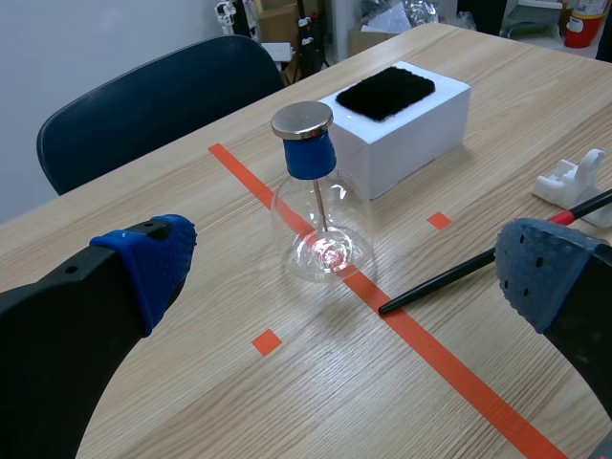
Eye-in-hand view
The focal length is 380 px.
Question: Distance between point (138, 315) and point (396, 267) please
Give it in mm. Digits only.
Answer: 300

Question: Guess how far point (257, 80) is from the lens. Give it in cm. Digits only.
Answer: 69.1

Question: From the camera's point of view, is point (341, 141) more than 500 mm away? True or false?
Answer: false

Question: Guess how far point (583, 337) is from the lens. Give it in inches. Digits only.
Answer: 3.3

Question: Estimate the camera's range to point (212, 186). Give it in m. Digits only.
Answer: 0.493

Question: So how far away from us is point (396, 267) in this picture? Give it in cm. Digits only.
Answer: 36.5

